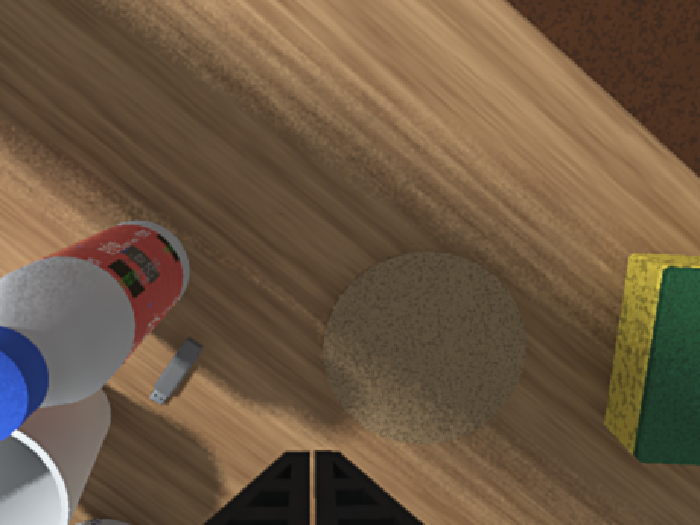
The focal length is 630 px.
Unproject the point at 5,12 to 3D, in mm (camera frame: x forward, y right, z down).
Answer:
(288, -162, -117)

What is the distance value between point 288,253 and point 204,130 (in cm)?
7.3

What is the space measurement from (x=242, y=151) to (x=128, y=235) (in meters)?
0.070

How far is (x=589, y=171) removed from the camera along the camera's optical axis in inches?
12.35

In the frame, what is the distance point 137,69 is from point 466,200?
0.171 metres

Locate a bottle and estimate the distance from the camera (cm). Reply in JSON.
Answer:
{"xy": [52, 332], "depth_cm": 18.4}

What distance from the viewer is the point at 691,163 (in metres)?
1.096

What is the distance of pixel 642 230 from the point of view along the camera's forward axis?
321 millimetres

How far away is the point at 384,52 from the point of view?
0.298 metres

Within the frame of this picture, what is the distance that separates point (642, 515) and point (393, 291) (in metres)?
0.191

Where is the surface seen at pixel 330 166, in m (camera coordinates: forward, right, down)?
(0.308, -0.009, -0.047)

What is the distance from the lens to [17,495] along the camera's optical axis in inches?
11.74

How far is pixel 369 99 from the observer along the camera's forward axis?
0.303 meters

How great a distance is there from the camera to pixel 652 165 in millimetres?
314

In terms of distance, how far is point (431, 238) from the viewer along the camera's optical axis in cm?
31.8

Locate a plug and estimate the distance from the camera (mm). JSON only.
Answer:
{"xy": [175, 370], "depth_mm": 320}
